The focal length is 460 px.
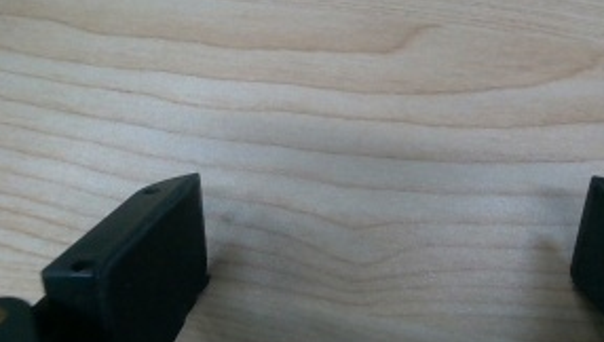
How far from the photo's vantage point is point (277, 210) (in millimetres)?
109

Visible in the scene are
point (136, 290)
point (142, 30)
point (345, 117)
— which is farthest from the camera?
point (142, 30)

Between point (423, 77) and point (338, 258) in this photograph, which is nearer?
point (338, 258)

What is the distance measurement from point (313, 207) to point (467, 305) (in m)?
0.04

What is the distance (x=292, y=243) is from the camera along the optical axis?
10.5cm

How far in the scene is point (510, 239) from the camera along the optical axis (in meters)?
0.10

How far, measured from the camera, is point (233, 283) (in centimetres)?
10.2

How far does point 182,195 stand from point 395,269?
48 mm

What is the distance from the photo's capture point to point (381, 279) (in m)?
0.10

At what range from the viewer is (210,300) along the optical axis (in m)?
0.10

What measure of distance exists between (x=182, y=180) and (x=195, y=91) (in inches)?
1.89

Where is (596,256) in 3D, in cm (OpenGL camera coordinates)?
(5.3, -1.5, -7.8)

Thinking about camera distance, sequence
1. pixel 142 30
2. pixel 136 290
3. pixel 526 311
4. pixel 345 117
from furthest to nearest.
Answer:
pixel 142 30
pixel 345 117
pixel 526 311
pixel 136 290

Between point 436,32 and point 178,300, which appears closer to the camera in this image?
point 178,300

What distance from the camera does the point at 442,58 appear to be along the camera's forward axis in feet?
0.42

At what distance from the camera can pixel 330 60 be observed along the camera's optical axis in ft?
0.43

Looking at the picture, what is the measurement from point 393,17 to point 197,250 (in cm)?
9.0

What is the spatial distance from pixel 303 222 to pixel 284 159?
1.8 centimetres

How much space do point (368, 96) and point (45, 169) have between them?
0.276 feet

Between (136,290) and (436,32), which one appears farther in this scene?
(436,32)

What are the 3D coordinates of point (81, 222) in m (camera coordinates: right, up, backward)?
(-0.051, -0.012, -0.112)

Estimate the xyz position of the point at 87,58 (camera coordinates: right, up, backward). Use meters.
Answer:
(-0.061, 0.032, -0.138)

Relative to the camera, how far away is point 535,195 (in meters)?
0.10
